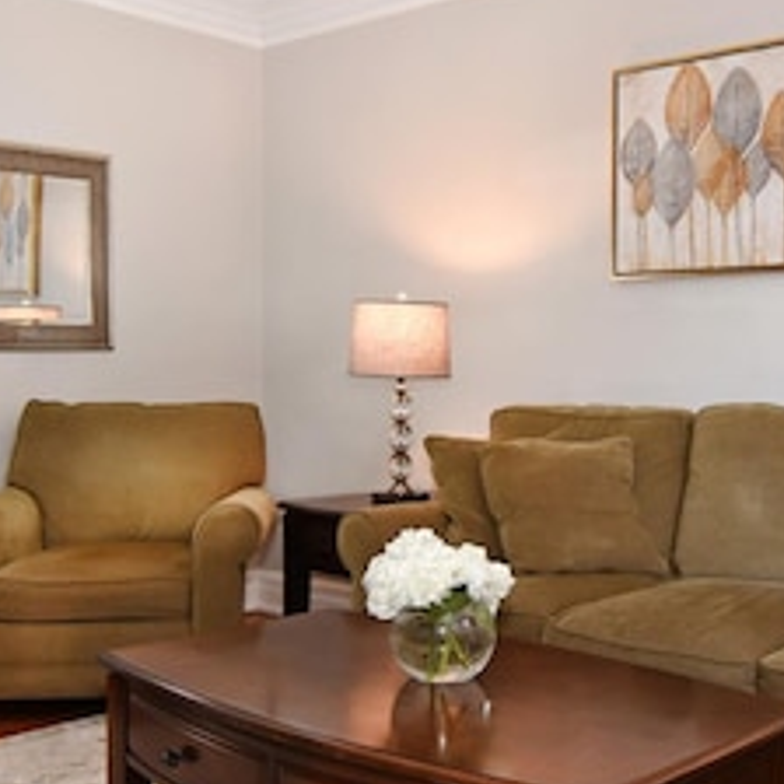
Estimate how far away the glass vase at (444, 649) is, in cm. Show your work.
Endpoints: (389, 642), (497, 642)
Physical span ~ 18.8 cm
Span in the image = 497 - 389 = 108 px
Focal length ~ 1220 px
Distance from the camera = focal length * physical span / span in the image = 1220 * 18.8 / 108 = 212.4 cm
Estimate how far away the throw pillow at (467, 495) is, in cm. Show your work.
Endpoints: (478, 437), (493, 556)
Physical span ~ 34.9 cm
Span in the image = sqrt((493 - 478)**2 + (556 - 437)**2) = 120 px
Distance from the camera = focal length * physical span / span in the image = 1220 * 34.9 / 120 = 354.8 cm
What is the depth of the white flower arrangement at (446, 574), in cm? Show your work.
Endpoints: (360, 578), (512, 570)
Physical span ~ 25.8 cm
Span in the image = sqrt((512 - 360)**2 + (578 - 570)**2) = 152 px
Distance from the camera = focal length * physical span / span in the image = 1220 * 25.8 / 152 = 207.1 cm
